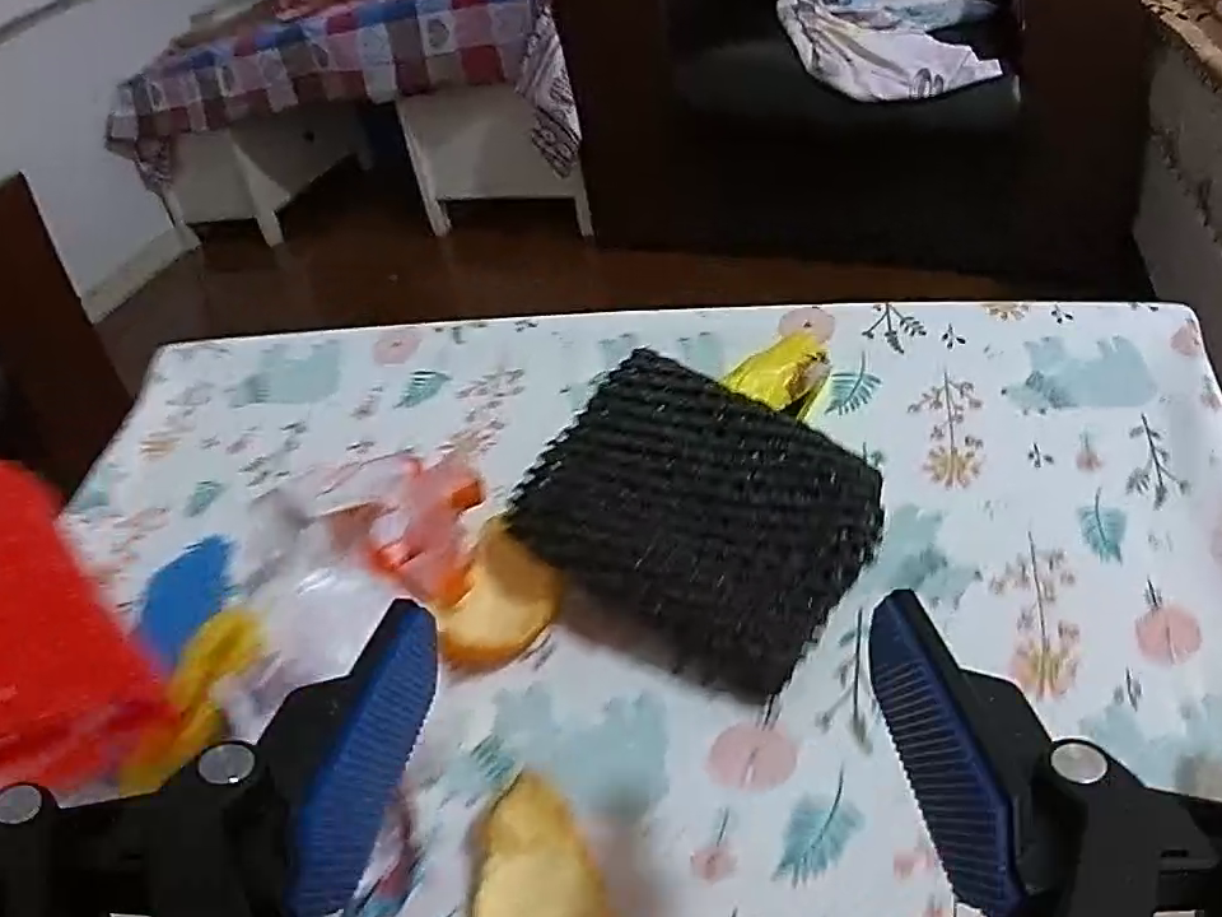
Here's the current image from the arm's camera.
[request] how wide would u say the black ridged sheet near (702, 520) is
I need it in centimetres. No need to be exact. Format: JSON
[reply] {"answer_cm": 9}
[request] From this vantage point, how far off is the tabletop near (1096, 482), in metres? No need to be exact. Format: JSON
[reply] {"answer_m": 0.24}
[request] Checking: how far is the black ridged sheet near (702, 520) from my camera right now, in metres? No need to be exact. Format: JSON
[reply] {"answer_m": 0.22}
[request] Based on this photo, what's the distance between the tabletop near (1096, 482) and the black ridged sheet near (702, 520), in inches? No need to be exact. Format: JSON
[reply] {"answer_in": 6}
